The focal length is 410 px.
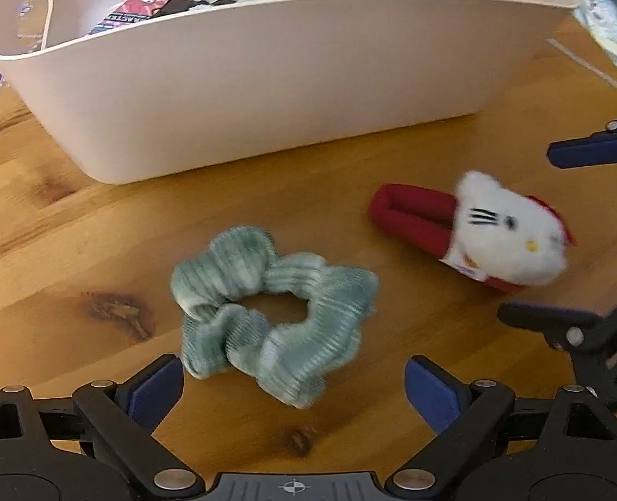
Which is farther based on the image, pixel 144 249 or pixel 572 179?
pixel 572 179

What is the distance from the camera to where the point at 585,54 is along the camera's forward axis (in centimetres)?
32.9

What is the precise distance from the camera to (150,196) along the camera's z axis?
0.612 feet

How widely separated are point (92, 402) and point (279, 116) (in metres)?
0.141

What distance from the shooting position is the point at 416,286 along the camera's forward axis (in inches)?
7.56

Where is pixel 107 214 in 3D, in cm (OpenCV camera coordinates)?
(-9.7, -1.8, 17.9)

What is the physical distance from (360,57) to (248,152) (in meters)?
0.076

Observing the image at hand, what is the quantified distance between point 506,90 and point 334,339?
23.5 cm

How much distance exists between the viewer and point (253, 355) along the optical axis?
0.157 meters

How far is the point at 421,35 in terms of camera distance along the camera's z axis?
0.477ft

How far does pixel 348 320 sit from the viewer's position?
156 millimetres

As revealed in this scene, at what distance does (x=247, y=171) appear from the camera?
202 mm

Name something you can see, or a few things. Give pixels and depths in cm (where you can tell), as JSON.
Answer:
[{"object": "beige bin", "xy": [275, 88], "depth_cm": 15.6}, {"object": "green scrunchie", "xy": [272, 308], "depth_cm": 18.0}, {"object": "desk", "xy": [25, 246]}]

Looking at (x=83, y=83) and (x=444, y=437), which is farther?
(x=83, y=83)

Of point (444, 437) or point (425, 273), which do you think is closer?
point (444, 437)

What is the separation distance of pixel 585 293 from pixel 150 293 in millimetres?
249

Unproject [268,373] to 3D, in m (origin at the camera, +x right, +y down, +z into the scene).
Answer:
(-0.016, 0.048, 0.154)

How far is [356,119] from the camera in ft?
0.659
